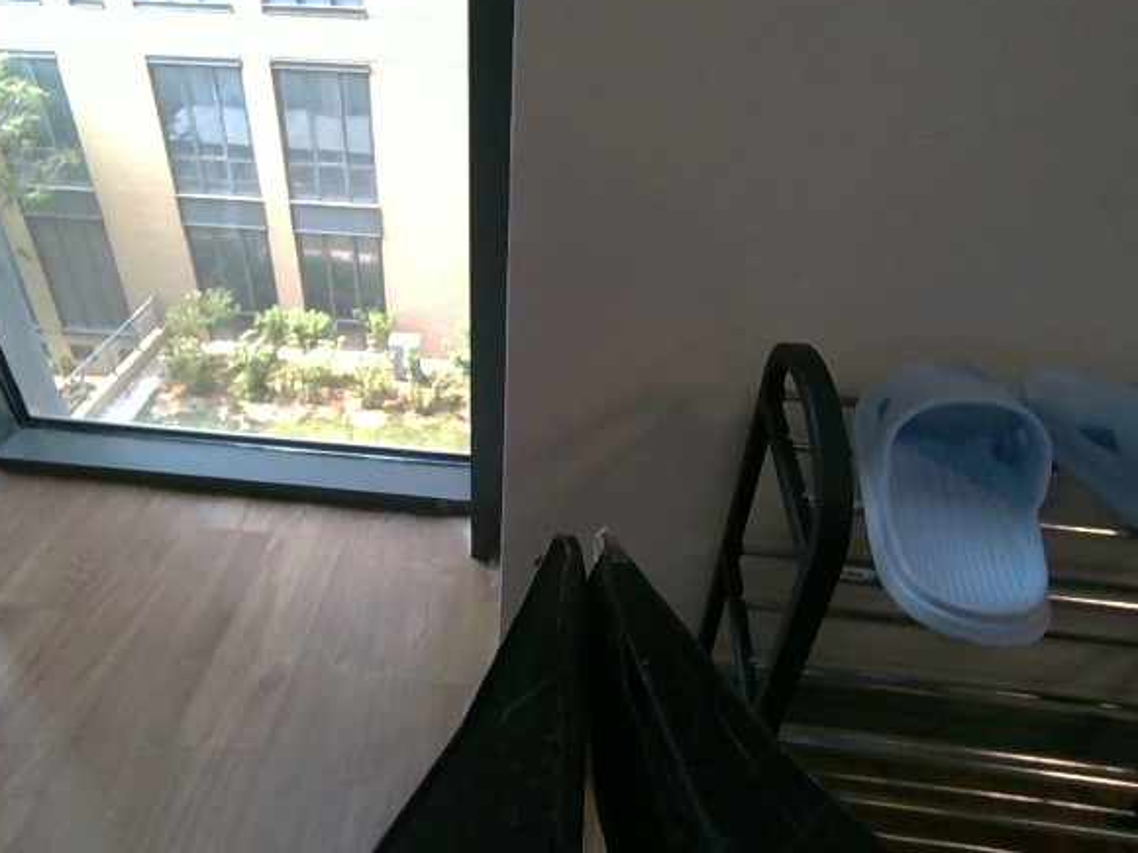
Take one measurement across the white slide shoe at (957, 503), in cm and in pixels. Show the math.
Actual size ≈ 9.5 cm
Edge pixels: (864, 503), (1040, 503)
Apparent size = 1040 - 864 = 176 px
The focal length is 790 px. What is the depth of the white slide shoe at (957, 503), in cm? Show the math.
Depth = focal length · actual size / apparent size = 790 · 9.5 / 176 = 42.6 cm
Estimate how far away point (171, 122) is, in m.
0.93
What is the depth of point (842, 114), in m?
0.46
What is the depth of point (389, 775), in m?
0.81
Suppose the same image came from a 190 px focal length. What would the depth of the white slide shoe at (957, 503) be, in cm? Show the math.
Depth = focal length · actual size / apparent size = 190 · 9.5 / 176 = 10.3 cm
